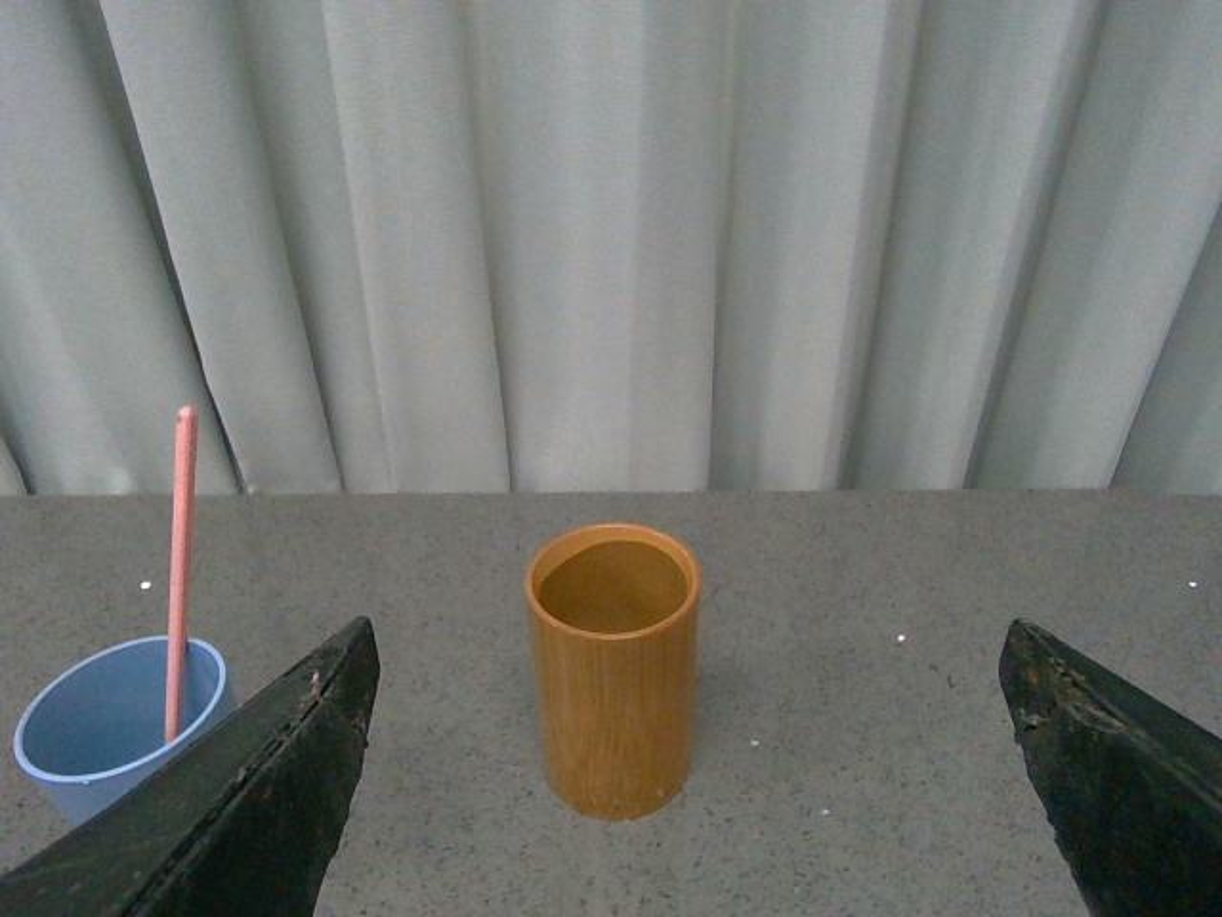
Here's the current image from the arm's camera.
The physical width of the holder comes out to eight centimetres.
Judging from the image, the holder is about fifteen centimetres long.
